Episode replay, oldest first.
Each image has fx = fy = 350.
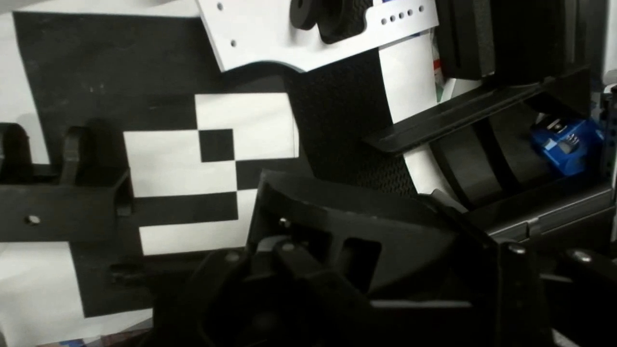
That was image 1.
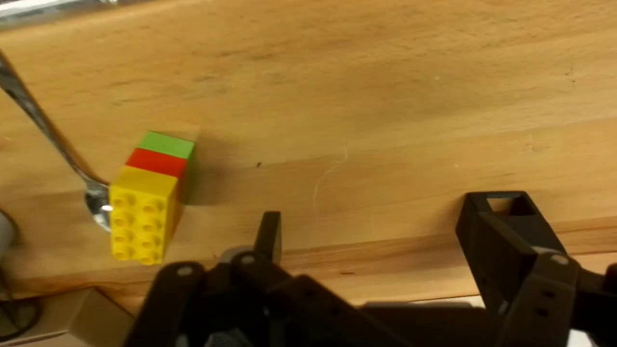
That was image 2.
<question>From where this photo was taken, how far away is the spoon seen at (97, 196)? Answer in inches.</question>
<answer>10.7</answer>
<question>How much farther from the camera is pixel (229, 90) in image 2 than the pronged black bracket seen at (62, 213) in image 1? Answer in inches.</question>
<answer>1.5</answer>
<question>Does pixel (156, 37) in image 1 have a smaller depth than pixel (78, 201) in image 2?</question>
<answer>yes</answer>
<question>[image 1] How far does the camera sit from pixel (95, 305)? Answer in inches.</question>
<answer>9.3</answer>
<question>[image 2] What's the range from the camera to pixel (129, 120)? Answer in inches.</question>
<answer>9.2</answer>
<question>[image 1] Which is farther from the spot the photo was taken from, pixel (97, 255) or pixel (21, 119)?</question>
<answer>pixel (97, 255)</answer>
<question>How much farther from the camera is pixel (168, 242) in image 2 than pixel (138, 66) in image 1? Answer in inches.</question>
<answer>1.5</answer>
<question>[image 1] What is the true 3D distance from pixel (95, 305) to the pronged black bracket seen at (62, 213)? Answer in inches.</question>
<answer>3.5</answer>
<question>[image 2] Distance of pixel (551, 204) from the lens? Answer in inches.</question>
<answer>10.8</answer>
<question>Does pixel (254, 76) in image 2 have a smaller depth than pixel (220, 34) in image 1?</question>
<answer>no</answer>
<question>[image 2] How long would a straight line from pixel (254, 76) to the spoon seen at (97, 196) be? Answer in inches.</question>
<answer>6.4</answer>
